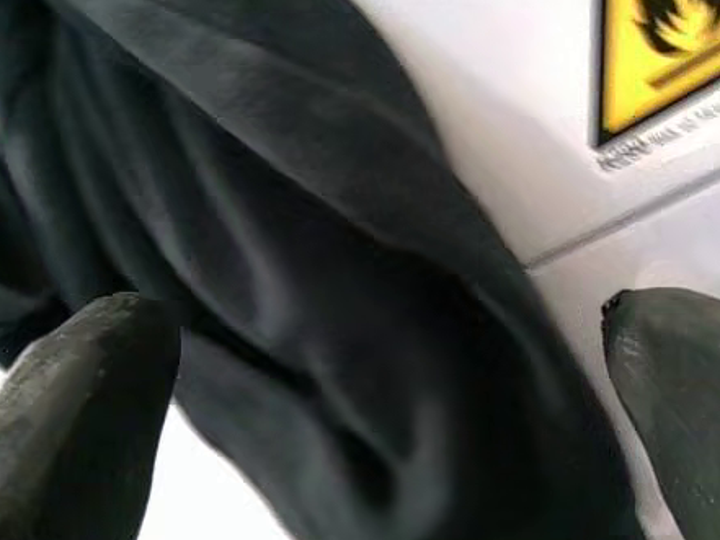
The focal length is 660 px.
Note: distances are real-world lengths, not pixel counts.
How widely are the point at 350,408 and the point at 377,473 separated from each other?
1.8cm

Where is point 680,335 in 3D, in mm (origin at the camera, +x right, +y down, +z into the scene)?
(39, 8, 79)

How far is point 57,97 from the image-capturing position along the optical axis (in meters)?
0.184

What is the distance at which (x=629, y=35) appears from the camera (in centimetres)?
10.8

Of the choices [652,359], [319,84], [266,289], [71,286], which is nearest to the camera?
[652,359]

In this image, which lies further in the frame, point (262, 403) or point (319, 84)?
point (262, 403)

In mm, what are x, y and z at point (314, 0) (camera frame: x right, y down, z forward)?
(-9, -54, 132)

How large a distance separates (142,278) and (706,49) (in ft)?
0.434

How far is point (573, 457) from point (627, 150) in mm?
60

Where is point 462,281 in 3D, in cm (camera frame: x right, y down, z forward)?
(1.9, 0.2, 12.1)

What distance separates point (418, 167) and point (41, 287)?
14.6 cm

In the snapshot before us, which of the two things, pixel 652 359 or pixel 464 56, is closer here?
pixel 652 359

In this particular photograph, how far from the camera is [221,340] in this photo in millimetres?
163

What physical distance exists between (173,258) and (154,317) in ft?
0.225

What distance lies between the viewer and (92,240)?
0.630 ft

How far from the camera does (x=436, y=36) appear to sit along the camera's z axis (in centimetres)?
12.5

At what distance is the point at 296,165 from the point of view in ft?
0.383

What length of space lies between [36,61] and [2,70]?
1.1cm

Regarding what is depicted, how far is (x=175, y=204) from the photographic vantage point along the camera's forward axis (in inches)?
5.80

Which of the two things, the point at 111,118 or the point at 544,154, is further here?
the point at 111,118

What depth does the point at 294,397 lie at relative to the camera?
0.502 ft

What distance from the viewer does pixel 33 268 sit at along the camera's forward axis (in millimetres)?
208

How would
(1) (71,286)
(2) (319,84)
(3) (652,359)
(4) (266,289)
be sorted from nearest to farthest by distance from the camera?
(3) (652,359)
(2) (319,84)
(4) (266,289)
(1) (71,286)
